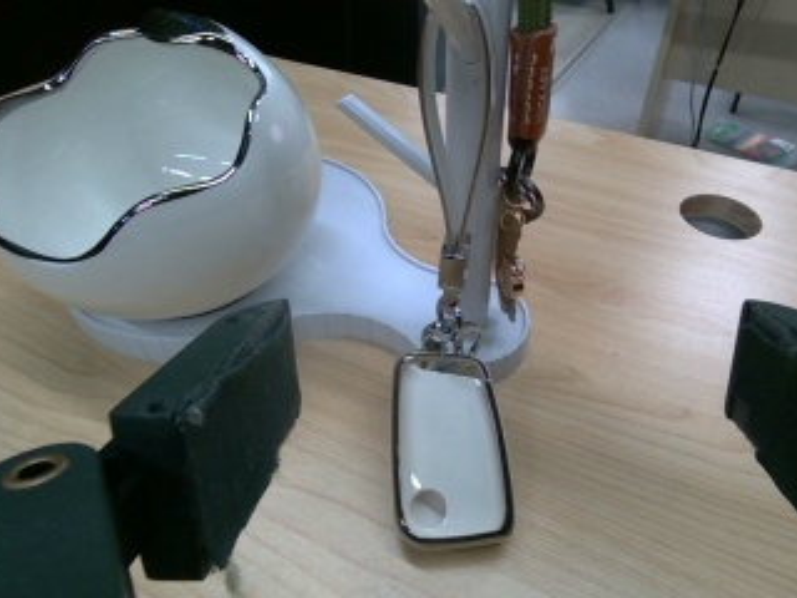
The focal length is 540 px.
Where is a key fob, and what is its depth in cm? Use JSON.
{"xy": [452, 454], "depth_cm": 18.8}
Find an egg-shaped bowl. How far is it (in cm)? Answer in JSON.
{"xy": [143, 163], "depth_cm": 26.7}
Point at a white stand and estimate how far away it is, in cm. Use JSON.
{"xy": [354, 292], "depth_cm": 25.8}
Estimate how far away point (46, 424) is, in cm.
21.6
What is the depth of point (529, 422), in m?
0.224
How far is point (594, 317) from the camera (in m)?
0.269
